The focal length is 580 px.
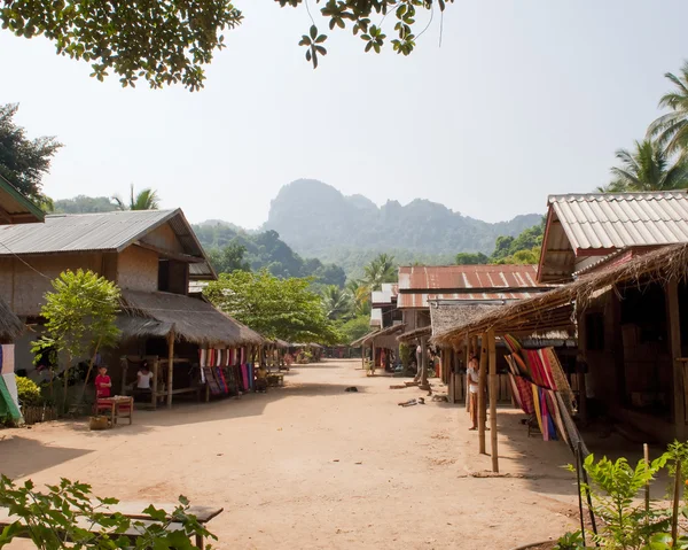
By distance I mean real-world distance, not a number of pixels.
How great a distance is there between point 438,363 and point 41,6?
85.9 feet

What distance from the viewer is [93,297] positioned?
13.8m

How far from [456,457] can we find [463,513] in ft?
10.4

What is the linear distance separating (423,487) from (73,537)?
5.61 meters

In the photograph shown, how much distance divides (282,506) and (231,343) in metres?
12.5

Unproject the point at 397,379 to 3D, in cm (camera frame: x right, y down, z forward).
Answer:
(272, 533, 2973)

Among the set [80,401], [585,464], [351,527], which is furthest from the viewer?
[80,401]

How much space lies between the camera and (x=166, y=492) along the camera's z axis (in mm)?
6941

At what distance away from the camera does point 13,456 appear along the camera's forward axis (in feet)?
30.1

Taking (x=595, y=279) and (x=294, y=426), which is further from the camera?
(x=294, y=426)

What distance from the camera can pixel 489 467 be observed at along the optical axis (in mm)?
8188

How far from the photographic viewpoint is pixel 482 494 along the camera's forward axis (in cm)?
672

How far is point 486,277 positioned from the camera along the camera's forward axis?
25203 millimetres

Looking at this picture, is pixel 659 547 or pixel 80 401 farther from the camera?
pixel 80 401

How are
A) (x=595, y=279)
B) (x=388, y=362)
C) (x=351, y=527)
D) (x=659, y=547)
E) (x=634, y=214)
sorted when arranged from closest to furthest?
1. (x=659, y=547)
2. (x=351, y=527)
3. (x=595, y=279)
4. (x=634, y=214)
5. (x=388, y=362)

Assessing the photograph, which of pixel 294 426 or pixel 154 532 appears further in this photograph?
pixel 294 426

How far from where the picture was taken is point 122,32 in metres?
5.14

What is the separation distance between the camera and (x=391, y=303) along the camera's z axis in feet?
124

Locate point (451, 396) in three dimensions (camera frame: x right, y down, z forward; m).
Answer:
(3.32, 3.76, 18.02)

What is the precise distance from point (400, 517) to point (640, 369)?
663 cm

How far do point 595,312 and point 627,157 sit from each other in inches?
920

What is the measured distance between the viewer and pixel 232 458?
9.01 m

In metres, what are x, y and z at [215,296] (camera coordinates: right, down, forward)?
(-5.49, 0.93, 24.80)
